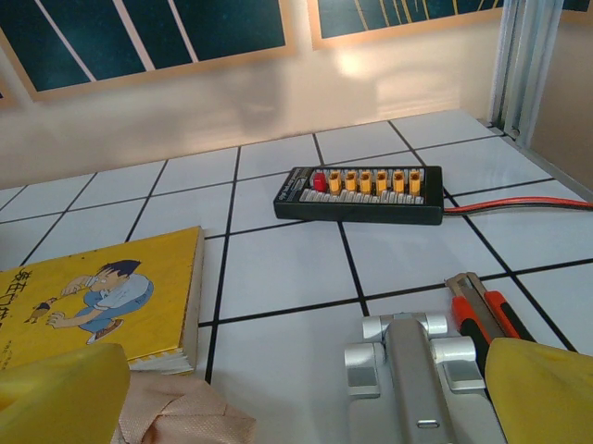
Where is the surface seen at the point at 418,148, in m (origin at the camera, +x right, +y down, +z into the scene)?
(0.135, -0.086, 0.403)

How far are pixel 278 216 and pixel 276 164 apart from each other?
0.114m

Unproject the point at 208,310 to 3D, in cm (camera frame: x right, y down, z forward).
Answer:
(-6.1, 5.9, 25.6)

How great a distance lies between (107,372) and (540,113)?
502mm

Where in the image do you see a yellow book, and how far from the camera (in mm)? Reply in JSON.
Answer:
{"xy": [92, 295], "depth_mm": 268}

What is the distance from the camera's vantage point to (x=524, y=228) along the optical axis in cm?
27.4

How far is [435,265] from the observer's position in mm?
257

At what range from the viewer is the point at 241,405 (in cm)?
19.6

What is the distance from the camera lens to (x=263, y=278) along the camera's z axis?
10.78 inches

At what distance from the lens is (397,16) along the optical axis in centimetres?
41.3

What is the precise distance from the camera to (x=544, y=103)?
0.416 meters

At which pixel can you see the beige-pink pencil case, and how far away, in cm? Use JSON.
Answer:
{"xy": [185, 416], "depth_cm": 16.2}

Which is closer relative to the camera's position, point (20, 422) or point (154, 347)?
point (20, 422)

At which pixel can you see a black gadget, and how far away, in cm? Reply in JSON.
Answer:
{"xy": [360, 194], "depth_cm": 31.6}

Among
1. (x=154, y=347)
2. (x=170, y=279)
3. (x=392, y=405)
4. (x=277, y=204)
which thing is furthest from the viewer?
(x=277, y=204)

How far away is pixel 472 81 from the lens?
45.7 cm

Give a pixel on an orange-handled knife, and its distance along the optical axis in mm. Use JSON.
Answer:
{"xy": [486, 320], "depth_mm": 200}

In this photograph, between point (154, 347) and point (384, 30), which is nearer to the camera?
point (154, 347)

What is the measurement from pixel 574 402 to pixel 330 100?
44.3 cm

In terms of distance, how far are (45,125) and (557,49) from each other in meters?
0.608

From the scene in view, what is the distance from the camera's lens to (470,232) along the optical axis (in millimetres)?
279
